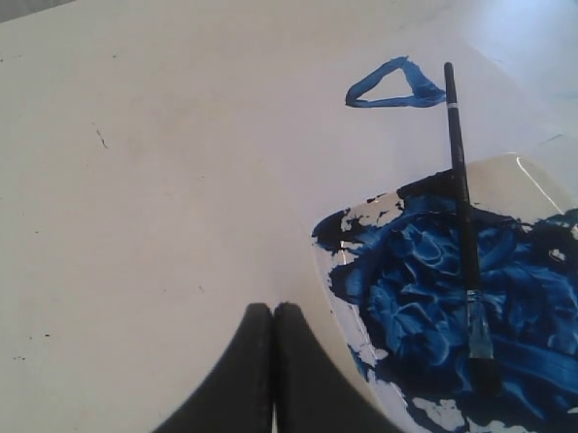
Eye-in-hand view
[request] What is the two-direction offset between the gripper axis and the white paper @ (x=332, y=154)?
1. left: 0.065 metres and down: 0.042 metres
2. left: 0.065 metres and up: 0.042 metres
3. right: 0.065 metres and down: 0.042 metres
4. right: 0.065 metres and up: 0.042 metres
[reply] 3
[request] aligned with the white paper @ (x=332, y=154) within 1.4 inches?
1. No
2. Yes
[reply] 1
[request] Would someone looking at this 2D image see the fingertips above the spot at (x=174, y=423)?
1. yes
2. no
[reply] 1
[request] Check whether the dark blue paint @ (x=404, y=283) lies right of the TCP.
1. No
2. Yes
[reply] 2
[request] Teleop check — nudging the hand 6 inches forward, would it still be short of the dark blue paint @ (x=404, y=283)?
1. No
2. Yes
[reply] 2
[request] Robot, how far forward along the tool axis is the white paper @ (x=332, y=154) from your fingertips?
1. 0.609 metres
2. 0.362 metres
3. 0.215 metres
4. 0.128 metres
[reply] 2
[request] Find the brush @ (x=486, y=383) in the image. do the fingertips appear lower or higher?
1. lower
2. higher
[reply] 2
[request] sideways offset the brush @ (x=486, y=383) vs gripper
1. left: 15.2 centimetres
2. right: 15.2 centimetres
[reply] 2
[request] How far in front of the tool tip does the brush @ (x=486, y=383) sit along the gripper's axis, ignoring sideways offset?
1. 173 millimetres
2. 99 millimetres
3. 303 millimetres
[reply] 1
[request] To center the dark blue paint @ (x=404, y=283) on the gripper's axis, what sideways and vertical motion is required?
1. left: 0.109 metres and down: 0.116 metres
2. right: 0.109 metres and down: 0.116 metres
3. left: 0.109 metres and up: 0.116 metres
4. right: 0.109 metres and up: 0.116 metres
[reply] 2
